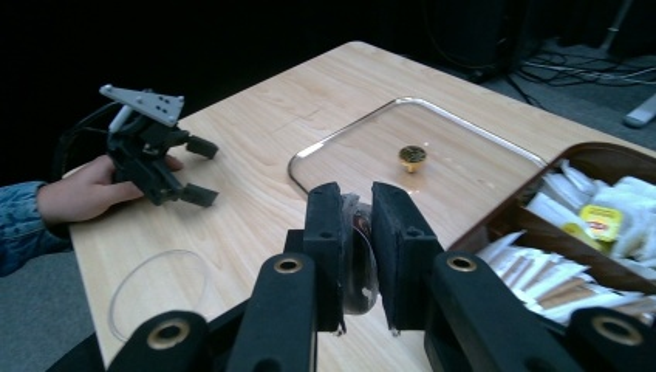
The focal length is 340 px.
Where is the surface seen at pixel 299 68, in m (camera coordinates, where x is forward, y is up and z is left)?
(0.653, 0.227, 0.054)

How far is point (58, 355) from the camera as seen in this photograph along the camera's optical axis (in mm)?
1017

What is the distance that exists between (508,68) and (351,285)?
6.277 feet

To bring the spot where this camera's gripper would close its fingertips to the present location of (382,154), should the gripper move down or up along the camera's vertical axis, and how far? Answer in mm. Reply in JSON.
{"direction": "up", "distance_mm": 49}

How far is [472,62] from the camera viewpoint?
1637 millimetres

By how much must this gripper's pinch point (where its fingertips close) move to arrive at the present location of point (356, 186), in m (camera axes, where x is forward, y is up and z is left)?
(0.303, 0.005, -0.027)

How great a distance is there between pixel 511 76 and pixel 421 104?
153.6cm

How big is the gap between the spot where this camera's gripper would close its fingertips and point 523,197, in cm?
26.1

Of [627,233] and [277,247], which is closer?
[627,233]

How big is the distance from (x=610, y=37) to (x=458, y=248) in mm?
2253

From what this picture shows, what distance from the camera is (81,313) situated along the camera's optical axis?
1107 millimetres

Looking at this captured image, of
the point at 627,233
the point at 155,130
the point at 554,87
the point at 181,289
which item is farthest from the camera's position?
the point at 554,87

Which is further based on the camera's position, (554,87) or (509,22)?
(554,87)

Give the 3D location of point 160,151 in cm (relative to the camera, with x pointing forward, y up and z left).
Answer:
(41.5, 4.3, 20.7)

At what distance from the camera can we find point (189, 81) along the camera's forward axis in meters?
0.960

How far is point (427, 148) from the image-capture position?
45.1cm

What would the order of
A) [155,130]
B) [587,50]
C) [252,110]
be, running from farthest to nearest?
1. [587,50]
2. [252,110]
3. [155,130]

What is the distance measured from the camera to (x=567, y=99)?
1.558 metres

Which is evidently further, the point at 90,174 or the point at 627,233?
the point at 90,174

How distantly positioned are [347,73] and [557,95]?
4.780ft

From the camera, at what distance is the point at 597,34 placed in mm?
1822

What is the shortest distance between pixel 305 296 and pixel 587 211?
1.112 ft

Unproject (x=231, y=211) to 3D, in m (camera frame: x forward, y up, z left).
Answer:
(0.411, -0.032, 0.117)

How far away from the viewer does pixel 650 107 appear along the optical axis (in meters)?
1.401

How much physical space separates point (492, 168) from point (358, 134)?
0.184 m

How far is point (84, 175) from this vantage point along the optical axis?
392 millimetres

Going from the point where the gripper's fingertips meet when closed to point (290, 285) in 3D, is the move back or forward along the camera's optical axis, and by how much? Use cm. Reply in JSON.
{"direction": "back", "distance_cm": 4.9}
